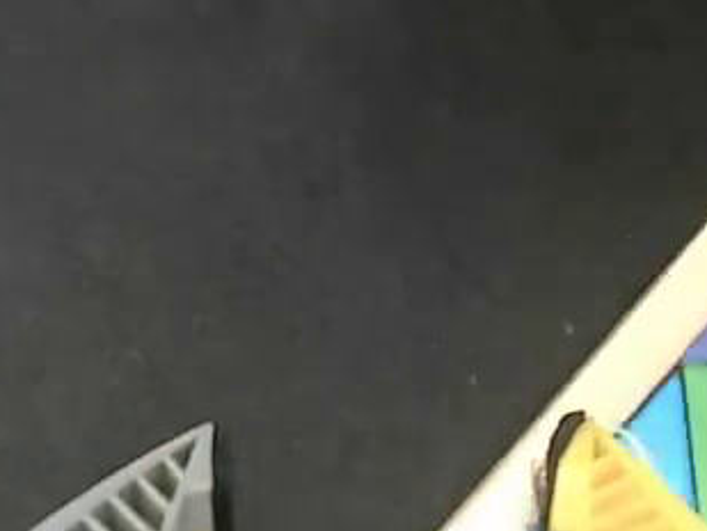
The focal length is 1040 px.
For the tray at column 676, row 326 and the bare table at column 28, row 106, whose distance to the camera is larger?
the bare table
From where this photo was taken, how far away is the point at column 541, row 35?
6.8 in
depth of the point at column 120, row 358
7.7 in
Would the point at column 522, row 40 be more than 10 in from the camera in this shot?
no
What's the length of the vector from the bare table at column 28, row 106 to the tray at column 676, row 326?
4.9 in
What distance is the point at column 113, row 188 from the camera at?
7.7 in
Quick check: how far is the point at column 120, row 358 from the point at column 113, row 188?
1.3 in
